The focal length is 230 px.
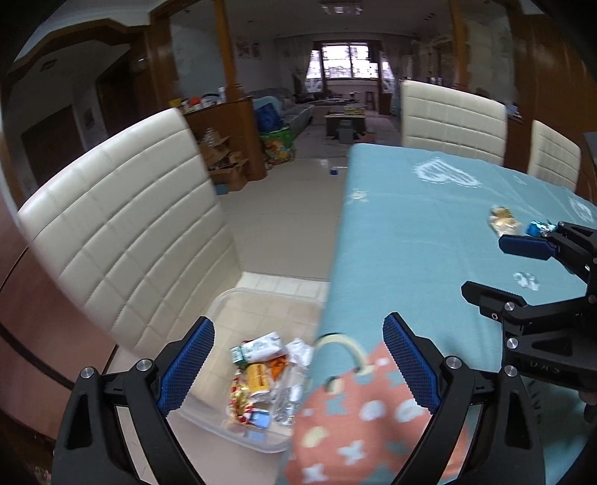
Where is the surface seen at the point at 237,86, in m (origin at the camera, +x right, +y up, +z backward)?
(-0.575, 1.568, -1.678)

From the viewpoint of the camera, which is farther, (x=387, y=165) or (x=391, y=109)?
(x=391, y=109)

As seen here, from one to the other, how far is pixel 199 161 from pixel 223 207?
157.8cm

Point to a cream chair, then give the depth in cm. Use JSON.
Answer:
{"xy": [123, 231], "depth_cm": 30.4}

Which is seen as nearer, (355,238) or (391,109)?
(355,238)

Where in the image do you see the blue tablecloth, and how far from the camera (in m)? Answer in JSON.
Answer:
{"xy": [410, 231], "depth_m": 0.278}

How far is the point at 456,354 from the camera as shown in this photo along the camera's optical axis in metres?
0.153

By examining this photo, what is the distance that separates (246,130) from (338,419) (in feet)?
7.346

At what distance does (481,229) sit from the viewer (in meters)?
0.265

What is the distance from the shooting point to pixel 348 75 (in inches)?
167.02

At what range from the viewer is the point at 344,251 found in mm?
273

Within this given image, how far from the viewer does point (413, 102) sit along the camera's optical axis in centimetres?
51.9

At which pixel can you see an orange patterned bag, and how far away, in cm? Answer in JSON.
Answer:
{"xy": [358, 422], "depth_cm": 13.2}

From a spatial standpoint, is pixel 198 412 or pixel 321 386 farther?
pixel 198 412

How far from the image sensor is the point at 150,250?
1.186 feet

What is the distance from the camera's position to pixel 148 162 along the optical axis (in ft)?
1.091

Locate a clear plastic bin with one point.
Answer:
(239,299)

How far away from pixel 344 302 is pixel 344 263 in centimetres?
5.4

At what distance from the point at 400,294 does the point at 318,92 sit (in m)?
5.973

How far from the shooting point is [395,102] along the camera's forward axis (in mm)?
4113

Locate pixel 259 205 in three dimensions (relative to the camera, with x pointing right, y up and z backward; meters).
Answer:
(-0.331, 0.405, -1.871)
